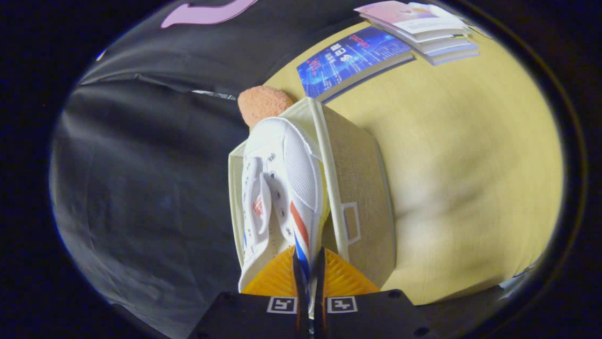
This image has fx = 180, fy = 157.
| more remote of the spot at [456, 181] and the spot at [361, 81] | the spot at [361, 81] |
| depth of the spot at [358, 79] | 11 inches |
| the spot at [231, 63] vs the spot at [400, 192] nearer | the spot at [400, 192] |
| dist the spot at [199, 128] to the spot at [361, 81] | 23 inches |
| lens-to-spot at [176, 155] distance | 21 inches |
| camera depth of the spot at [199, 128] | 23 inches |
